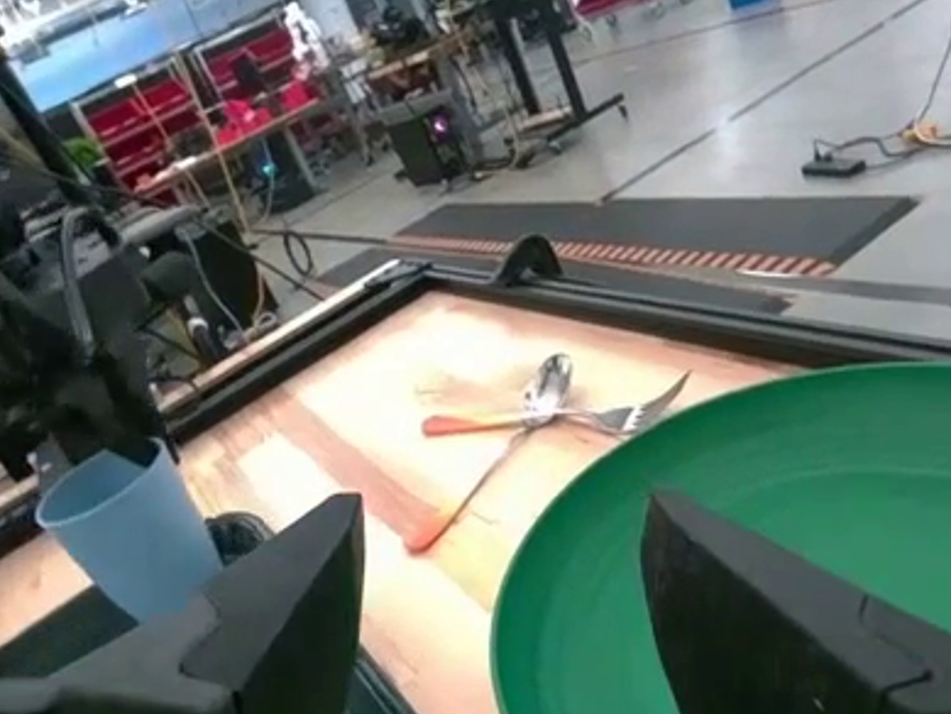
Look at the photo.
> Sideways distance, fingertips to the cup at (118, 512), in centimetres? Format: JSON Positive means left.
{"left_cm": 18.0}
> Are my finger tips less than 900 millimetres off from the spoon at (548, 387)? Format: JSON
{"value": true}
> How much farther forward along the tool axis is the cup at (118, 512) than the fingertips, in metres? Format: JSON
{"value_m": 0.287}
